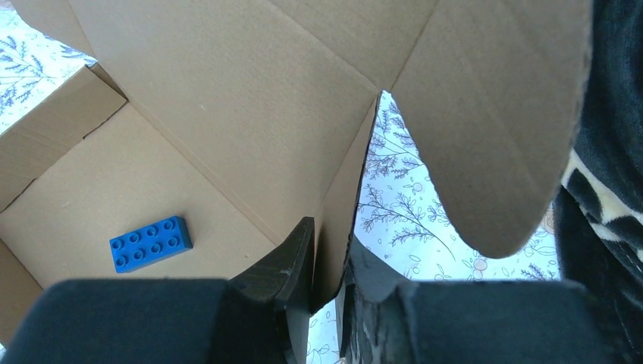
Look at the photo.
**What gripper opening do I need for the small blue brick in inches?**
1.3in

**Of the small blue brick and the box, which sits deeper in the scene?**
the small blue brick

